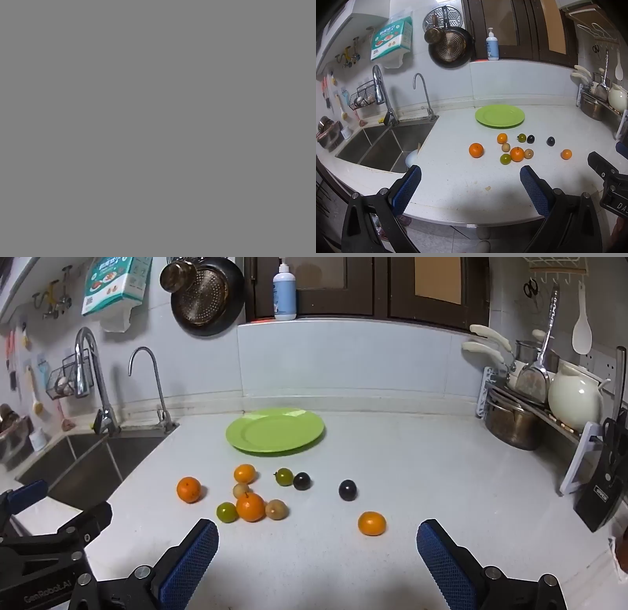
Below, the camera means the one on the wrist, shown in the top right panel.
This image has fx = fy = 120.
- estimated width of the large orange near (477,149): 41 mm
